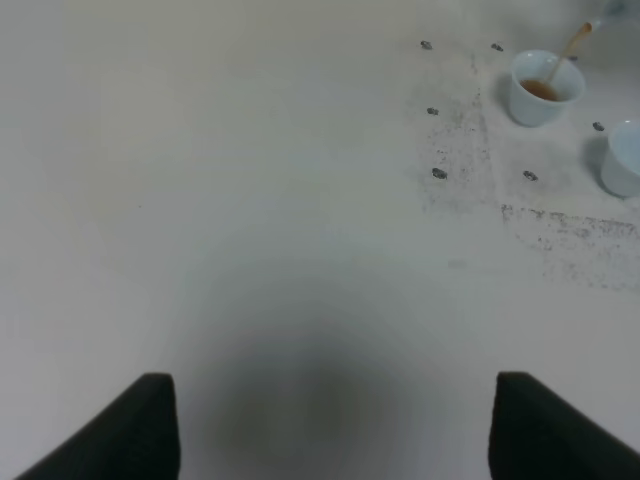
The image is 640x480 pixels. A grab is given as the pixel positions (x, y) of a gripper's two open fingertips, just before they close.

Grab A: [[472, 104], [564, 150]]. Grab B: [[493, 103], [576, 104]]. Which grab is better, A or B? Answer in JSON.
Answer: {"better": "B", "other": "slips"}

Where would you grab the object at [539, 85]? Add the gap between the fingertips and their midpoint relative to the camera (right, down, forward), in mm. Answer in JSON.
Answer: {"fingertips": [[494, 70], [585, 113]], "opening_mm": 86, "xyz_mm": [197, -113, 443]}

